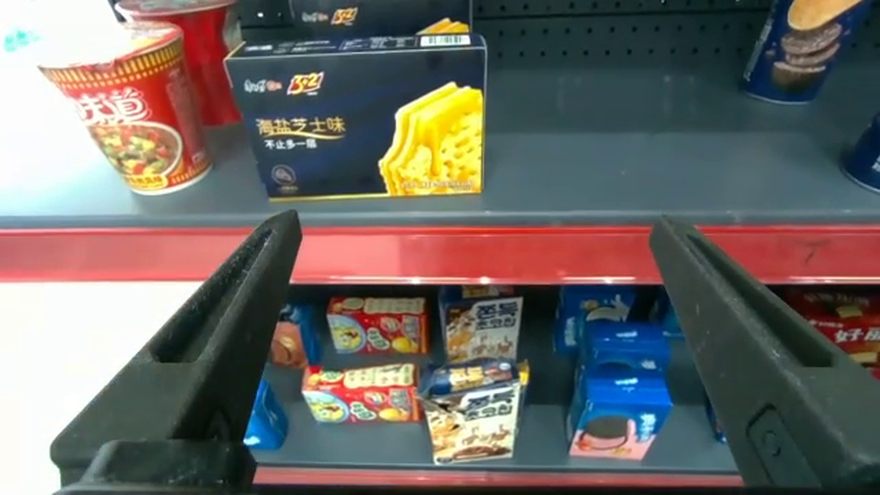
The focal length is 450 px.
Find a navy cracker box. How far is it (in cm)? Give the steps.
Pixel: (362, 107)
Endpoints: (244, 123), (483, 112)
Span in pixels = sqrt((483 - 244)**2 + (123 - 112)**2) = 239 px
True span ~ 15.6 cm
Distance from the camera = focal length * true span / span in pixels = 450 * 15.6 / 239 = 29.4 cm
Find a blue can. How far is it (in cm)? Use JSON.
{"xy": [862, 160], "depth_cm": 32.6}
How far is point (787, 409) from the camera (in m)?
0.074
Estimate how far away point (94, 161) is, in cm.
40.3
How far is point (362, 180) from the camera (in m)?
0.324
